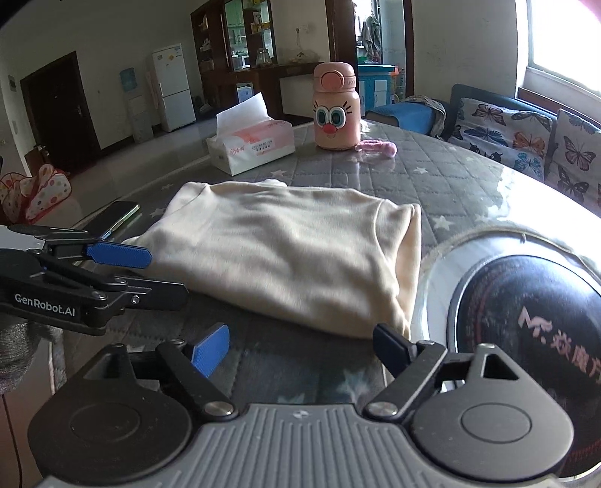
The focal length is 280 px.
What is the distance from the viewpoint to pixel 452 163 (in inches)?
15.78

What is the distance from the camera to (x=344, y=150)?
1.482ft

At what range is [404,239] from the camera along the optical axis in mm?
232

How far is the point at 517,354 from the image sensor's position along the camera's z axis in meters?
0.155

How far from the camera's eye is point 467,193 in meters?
0.324

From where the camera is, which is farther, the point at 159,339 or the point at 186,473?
the point at 159,339

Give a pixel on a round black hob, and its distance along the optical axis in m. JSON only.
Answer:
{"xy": [526, 319], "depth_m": 0.176}

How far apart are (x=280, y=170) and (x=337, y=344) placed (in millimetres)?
299

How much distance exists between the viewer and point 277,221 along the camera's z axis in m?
0.251

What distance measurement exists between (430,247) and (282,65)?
2.508m

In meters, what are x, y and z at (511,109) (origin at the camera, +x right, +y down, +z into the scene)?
(1.274, -0.912, 1.132)

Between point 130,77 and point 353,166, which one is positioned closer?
point 353,166

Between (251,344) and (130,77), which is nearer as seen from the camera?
(251,344)

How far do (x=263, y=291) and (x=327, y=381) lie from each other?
0.079m

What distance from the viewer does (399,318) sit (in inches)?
6.54

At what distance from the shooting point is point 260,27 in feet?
8.394

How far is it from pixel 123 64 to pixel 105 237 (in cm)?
472.1

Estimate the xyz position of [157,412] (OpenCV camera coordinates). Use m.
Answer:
(-0.032, 0.034, 0.050)
